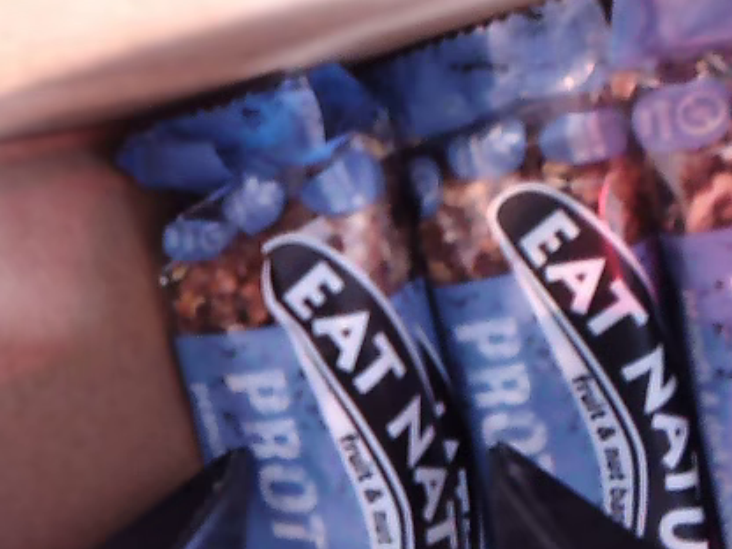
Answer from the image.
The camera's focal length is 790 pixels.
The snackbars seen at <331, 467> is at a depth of 0.13 m.
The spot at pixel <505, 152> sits 0.13 m from the camera.
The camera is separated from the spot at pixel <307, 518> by 0.13 m.
